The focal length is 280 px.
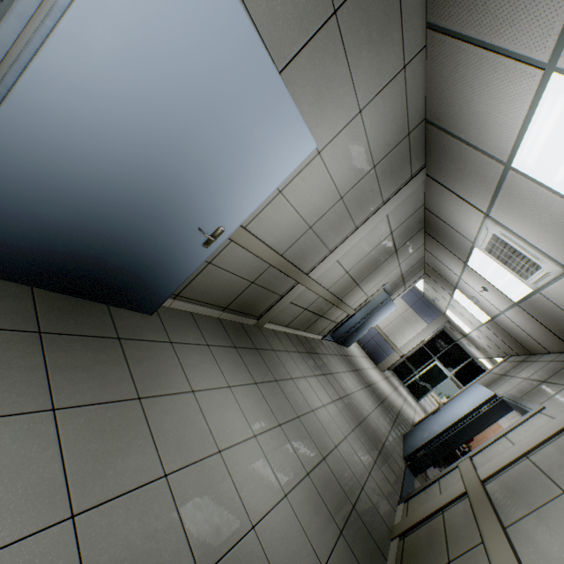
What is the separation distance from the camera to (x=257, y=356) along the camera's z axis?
3.70 metres

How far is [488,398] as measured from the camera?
16.2ft

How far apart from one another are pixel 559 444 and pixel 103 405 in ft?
12.0

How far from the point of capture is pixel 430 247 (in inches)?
241

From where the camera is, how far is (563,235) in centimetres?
269

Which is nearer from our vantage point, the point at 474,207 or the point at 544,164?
the point at 544,164

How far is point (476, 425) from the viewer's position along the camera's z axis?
4.85m

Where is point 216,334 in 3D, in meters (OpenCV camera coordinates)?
(-0.76, 0.61, 3.27)

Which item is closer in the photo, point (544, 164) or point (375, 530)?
point (544, 164)

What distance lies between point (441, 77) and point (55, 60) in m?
2.79

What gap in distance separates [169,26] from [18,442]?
6.53ft

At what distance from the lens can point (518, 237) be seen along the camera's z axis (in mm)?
3260

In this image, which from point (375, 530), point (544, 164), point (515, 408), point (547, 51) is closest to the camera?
point (547, 51)

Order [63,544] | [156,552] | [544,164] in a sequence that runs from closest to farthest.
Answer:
[63,544]
[156,552]
[544,164]

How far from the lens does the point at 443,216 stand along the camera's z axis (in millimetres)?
4457

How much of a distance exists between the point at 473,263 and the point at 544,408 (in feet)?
7.92

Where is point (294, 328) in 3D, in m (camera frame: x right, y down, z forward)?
(0.25, 0.92, 5.61)

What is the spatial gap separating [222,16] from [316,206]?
193 cm

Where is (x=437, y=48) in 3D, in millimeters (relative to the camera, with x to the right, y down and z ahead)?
(1252, -1876, 2270)

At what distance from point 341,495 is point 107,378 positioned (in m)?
2.57

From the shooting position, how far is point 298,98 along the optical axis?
206 centimetres

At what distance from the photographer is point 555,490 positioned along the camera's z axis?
2.03 m

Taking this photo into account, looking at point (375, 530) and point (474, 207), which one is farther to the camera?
point (474, 207)
